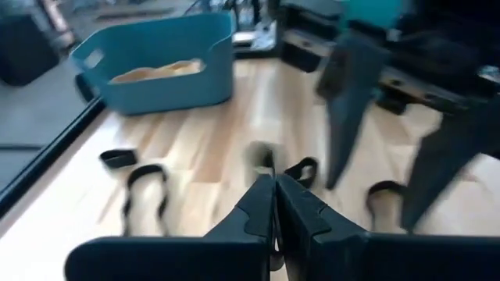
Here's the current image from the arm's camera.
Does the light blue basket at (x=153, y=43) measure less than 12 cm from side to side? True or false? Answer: False.
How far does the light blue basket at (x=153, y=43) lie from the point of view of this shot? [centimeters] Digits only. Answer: 54.4
